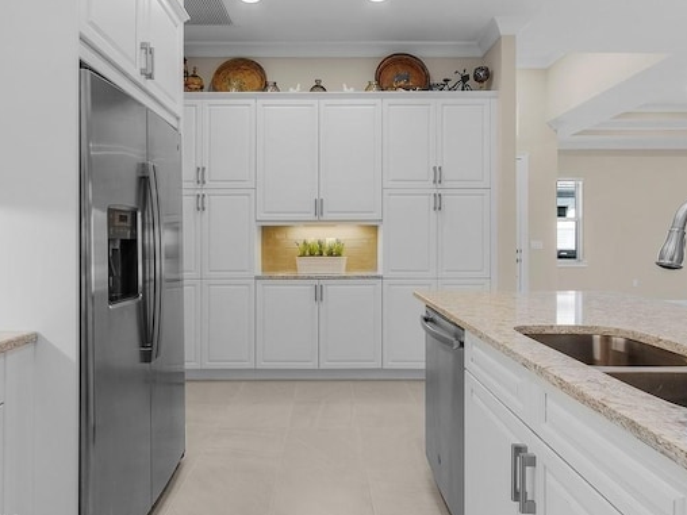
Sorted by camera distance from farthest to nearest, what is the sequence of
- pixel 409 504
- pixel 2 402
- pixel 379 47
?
pixel 379 47, pixel 409 504, pixel 2 402

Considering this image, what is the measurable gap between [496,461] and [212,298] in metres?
3.34

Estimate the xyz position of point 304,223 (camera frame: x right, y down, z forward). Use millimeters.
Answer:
(-333, -296, 4585)

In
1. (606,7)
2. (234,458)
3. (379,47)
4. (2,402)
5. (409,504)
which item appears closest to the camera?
(2,402)

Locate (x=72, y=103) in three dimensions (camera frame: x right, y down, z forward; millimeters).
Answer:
(-839, -478, 1647)

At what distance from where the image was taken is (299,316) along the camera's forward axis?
4500 mm

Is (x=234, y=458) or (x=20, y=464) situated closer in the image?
(x=20, y=464)

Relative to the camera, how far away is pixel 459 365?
6.50ft

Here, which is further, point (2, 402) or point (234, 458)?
point (234, 458)

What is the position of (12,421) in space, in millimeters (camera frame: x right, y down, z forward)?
(-982, 486, 1600)

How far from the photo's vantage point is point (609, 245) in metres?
8.67

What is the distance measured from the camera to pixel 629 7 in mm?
3938

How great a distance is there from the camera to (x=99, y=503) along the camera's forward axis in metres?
1.77

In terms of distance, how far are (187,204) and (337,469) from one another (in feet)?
8.65

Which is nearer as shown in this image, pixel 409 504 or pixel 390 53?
pixel 409 504

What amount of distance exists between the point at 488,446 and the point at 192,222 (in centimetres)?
345

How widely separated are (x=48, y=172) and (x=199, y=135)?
2.93m

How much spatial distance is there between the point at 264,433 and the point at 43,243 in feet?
6.79

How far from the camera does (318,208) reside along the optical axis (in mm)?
4489

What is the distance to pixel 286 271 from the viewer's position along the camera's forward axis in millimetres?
4969

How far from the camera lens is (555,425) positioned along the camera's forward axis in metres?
1.16

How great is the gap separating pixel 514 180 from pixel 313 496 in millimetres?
3037

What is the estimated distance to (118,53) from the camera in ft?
6.40
